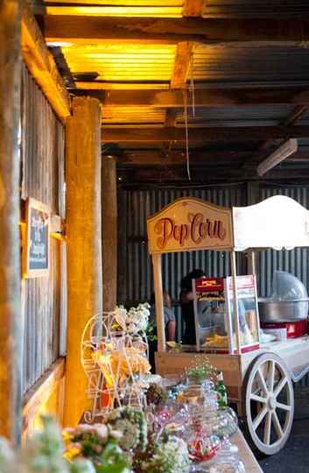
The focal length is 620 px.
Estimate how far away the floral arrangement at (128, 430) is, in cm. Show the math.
Edge pixels: (126, 406), (126, 450)
True size ≈ 17.6 cm
Size in pixels = 450 - 406 = 44 px
Distance = focal length · true size / size in pixels = 620 · 17.6 / 44 = 248.0 cm
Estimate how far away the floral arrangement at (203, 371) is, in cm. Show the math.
Edge pixels: (184, 372), (218, 372)
True size ≈ 26.8 cm
Size in pixels = 218 - 184 = 34 px
Distance = focal length · true size / size in pixels = 620 · 26.8 / 34 = 488.7 cm
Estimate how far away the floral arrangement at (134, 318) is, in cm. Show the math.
Edge pixels: (114, 313), (150, 313)
True size ≈ 26.3 cm
Size in pixels = 150 - 114 = 36 px
Distance = focal length · true size / size in pixels = 620 · 26.3 / 36 = 452.9 cm
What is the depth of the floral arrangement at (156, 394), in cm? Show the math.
Edge pixels: (156, 384), (156, 405)
True size ≈ 14.8 cm
Size in pixels = 405 - 384 = 21 px
Distance = focal length · true size / size in pixels = 620 · 14.8 / 21 = 437.0 cm
